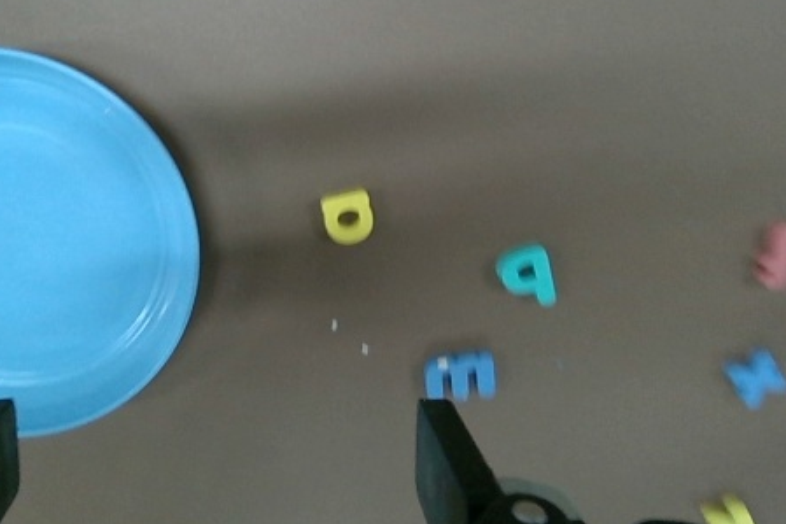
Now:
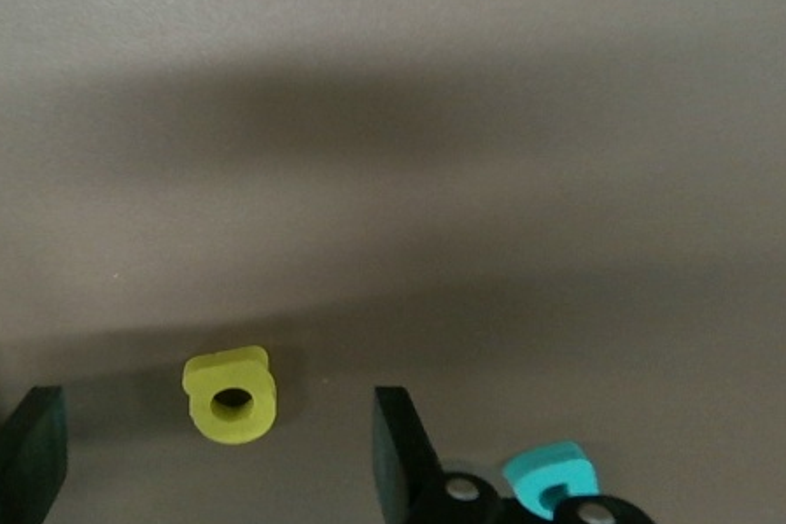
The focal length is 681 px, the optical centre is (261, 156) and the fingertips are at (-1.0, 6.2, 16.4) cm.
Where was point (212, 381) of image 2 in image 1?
[338, 206]
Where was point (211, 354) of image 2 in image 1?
[337, 192]
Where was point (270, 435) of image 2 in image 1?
[369, 239]
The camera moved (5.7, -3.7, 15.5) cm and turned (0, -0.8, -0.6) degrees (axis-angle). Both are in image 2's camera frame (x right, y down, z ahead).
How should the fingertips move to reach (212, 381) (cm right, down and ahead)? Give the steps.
Match in image 1: (338, 206)
Lens distortion: small
Without the rotation = (338, 206) rotated by (0, 0.8, 0.6) degrees = (347, 207)
Disparity in y = 207 - 381 = -174 px
Pixels from centre = 207 - 156 = 51 px
Depth = (focal length * move down - pixels from centre * move ahead) / disparity = (681 * (-3.7) - 51 * 15.5) / (-174) = (-2519.7 - 790.5) / (-174) = -3310.2 / (-174) = 19.0 cm
Right of the camera = (x - centre x) * depth / focal length = (212 - 261) * 19.0 / 681 = -1.4 cm
Down from the camera = (y - centre y) * depth / focal length = (381 - 156) * 19.0 / 681 = 6.3 cm
From the fingertips = (right, down, depth) - fingertips = (-1.4, 6.3, 19.0) - (-1.0, 6.2, 16.4) = (-0.4, 0.1, 2.6) cm
Is that point where the fingertips would close? no
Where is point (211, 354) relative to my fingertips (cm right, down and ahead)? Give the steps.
Match in image 1: (337, 192)
Lens distortion: small
Without the rotation = (337, 192) rotated by (0, 0.8, 0.6) degrees = (346, 193)
Disparity in y = 193 - 354 = -161 px
Pixels from centre = 193 - 156 = 37 px
Depth = (focal length * move down - pixels from centre * move ahead) / disparity = (681 * (-3.7) - 37 * 15.5) / (-161) = (-2519.7 - 573.5) / (-161) = -3093.2 / (-161) = 19.2 cm
Right of the camera = (x - centre x) * depth / focal length = (211 - 261) * 19.2 / 681 = -1.4 cm
Down from the camera = (y - centre y) * depth / focal length = (354 - 156) * 19.2 / 681 = 5.6 cm
From the fingertips = (right, down, depth) - fingertips = (-1.4, 5.6, 19.2) - (-1.0, 6.2, 16.4) = (-0.4, -0.6, 2.8) cm
Is that point where the fingertips would close? no
